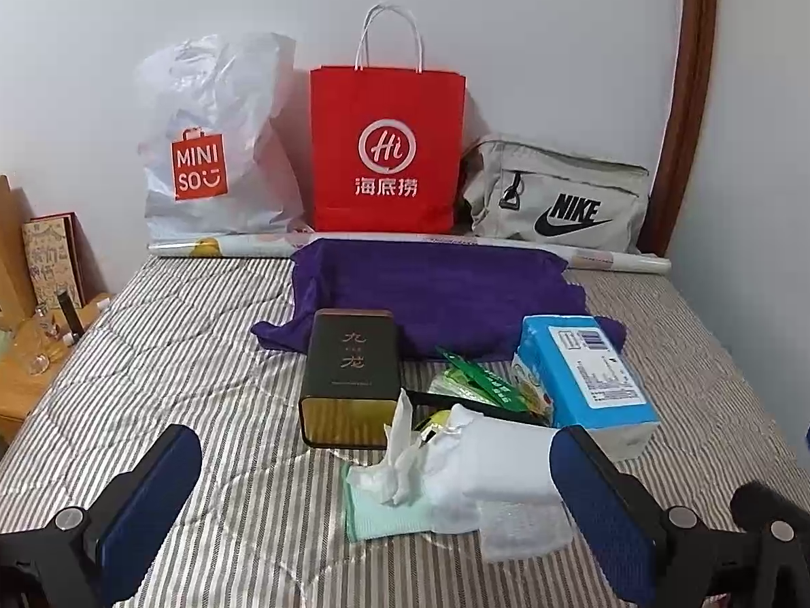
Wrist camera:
camera fixed. does the grey Nike bag seen at [561, 197] move left or right to get centred horizontally?
[A] left
[B] right
Answer: [A] left
If the dark tin seen at [350, 374] is the reference, is the red paper bag seen at [387, 150] closer to the camera or farther away?
[A] farther
[B] closer
Answer: [A] farther
In the image, should the paper roll move up or down to reach the pale green cloth seen at [384, 510]?
[A] up
[B] down
Answer: [B] down
